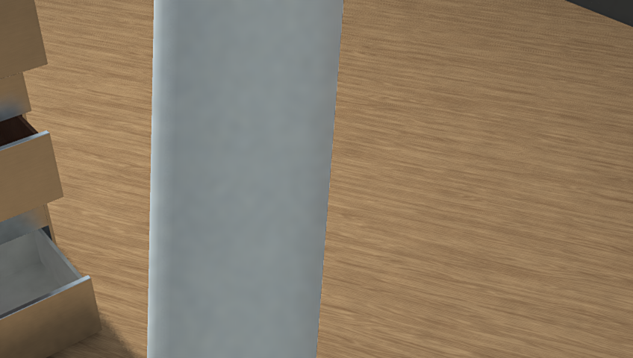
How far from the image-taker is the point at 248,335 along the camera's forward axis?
0.827 feet

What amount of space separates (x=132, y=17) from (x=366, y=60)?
868 mm

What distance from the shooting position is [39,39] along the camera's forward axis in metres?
1.386

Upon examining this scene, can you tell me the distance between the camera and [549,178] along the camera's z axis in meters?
2.215

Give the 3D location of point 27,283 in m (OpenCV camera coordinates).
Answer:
(-0.629, 0.229, 1.894)

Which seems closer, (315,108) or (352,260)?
(315,108)

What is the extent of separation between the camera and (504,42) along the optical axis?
284.2cm

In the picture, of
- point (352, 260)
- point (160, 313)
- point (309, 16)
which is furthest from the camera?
point (352, 260)

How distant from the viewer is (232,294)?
0.248 meters

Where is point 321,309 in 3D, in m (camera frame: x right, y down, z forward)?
(0.010, 0.275, 1.835)

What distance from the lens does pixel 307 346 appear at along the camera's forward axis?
26.7 centimetres

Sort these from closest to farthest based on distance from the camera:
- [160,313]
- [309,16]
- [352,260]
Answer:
[309,16]
[160,313]
[352,260]

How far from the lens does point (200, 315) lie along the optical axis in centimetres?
25.1

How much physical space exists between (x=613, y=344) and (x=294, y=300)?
1.633 meters

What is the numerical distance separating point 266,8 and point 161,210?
2.65 inches

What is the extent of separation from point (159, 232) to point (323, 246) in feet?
0.162

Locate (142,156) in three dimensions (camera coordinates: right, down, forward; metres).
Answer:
(-0.463, -0.061, 2.318)

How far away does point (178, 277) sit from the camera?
25.2 cm

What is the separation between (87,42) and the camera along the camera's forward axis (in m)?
2.877

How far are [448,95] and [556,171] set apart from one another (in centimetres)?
46.2

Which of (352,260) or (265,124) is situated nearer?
(265,124)
